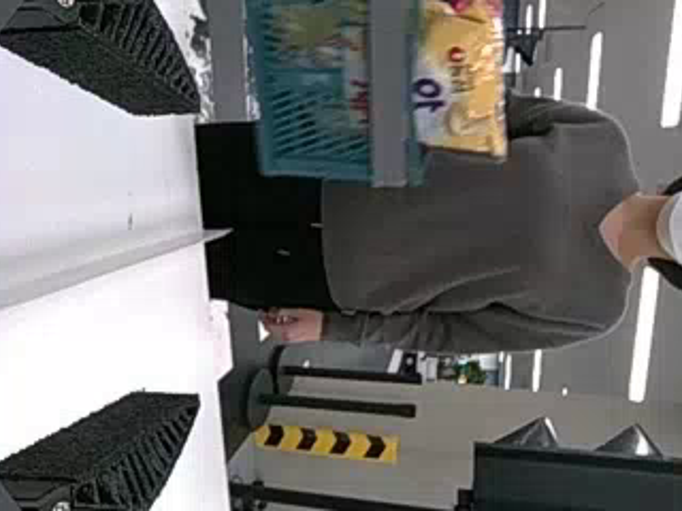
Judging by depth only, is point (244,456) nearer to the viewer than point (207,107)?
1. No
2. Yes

1.

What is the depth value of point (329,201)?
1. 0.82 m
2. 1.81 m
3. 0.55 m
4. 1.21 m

1.

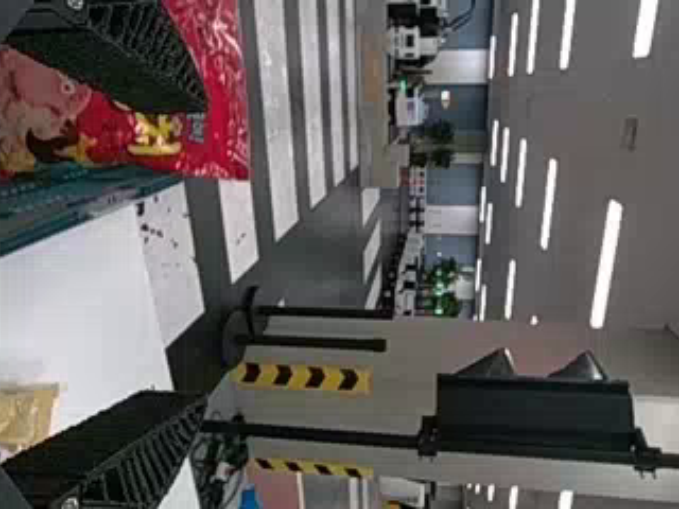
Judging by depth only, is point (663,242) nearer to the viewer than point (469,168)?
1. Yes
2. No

1.

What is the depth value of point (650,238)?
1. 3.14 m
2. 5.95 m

1.

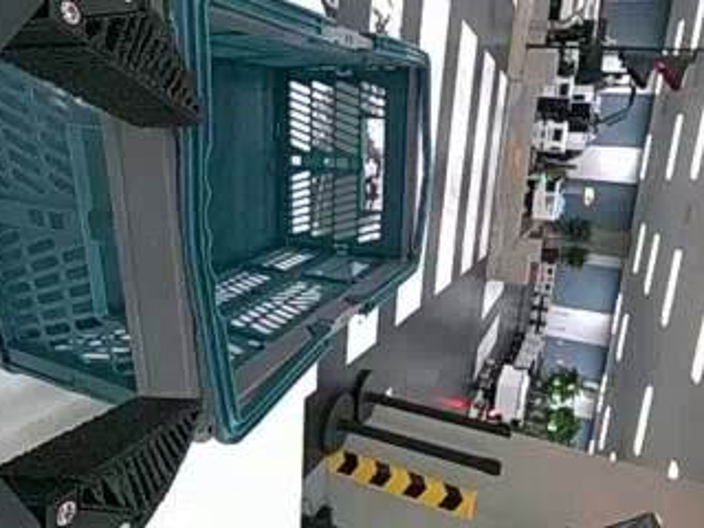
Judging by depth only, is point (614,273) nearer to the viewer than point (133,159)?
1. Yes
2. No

2.

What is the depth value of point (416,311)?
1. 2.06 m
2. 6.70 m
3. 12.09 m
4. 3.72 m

4.

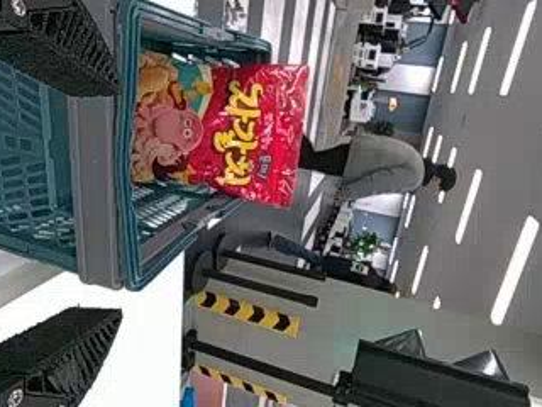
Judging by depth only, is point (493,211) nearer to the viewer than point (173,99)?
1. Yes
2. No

2.

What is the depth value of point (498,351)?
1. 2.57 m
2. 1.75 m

1.

